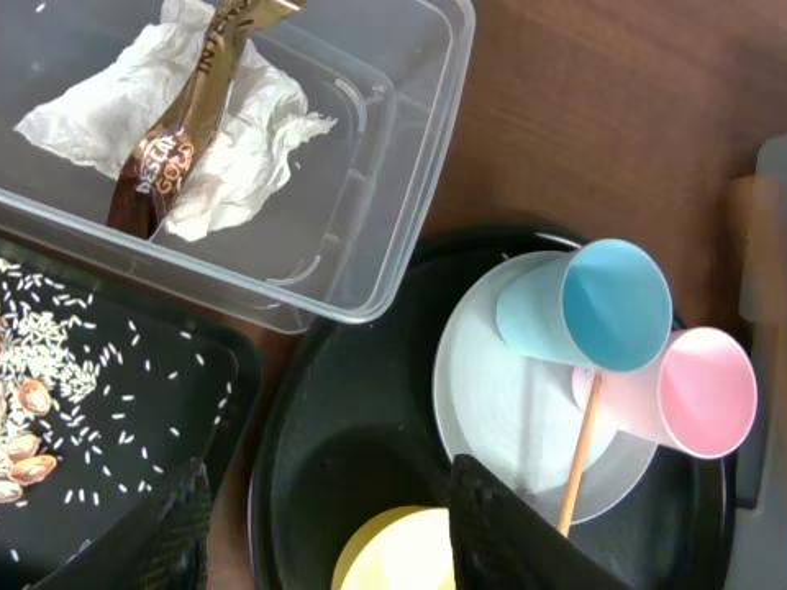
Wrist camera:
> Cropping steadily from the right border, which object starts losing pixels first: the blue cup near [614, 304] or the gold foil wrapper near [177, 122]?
the blue cup
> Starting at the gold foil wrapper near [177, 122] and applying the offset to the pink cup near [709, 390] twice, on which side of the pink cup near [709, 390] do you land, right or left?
right
